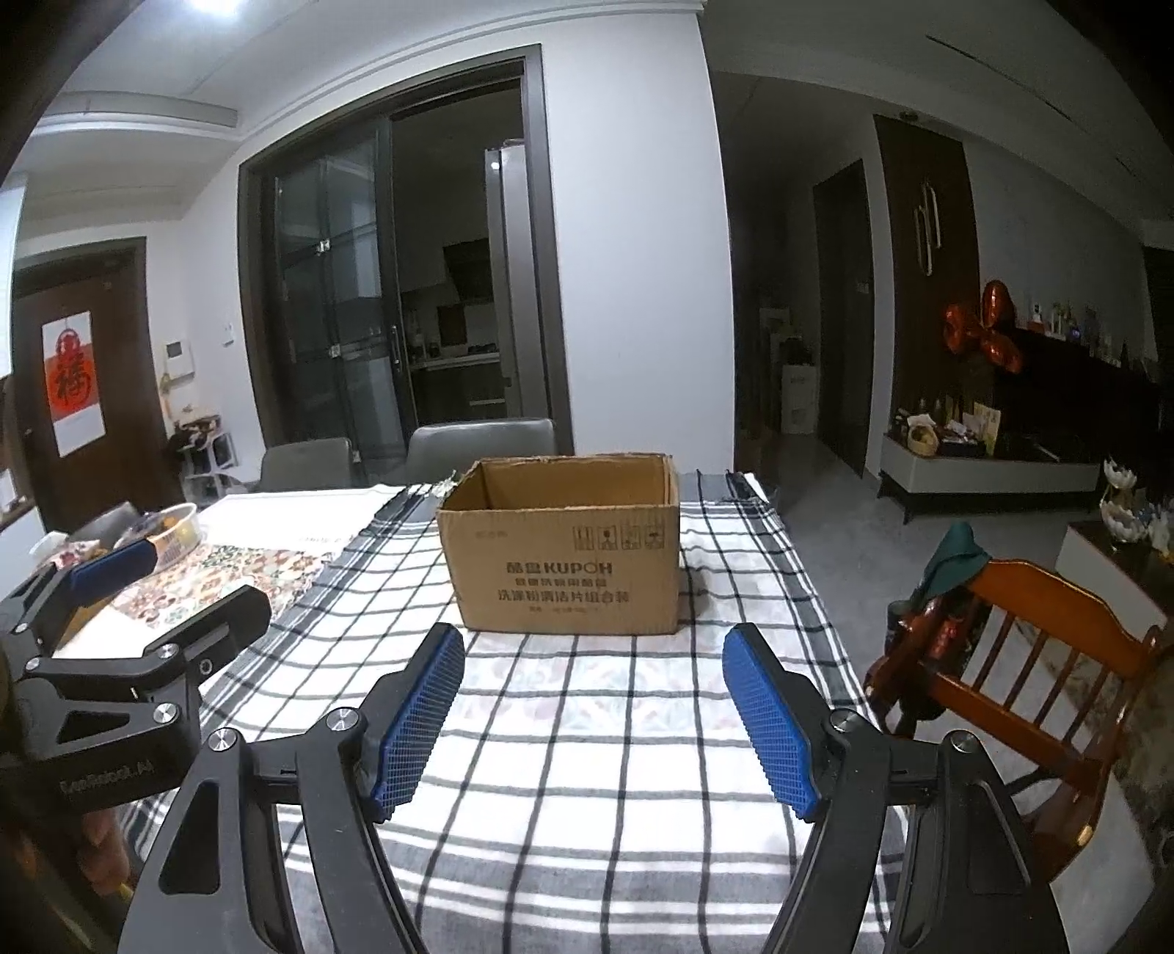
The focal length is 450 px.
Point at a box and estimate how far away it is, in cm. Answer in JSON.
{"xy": [552, 544], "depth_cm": 41.8}
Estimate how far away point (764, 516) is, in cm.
67.9
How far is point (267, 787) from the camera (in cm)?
6.3
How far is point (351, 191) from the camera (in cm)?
140.0
